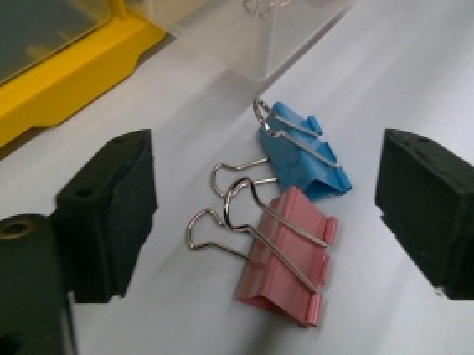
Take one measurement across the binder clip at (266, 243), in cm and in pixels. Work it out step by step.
Physical size ≈ 5.6 cm
Opposite edges: (195, 216), (328, 268)
Apparent size = √((328 - 195)² + (268 - 216)²) = 143 px
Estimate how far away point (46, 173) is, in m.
0.161
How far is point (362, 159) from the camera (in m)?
0.169
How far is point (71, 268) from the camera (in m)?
0.072
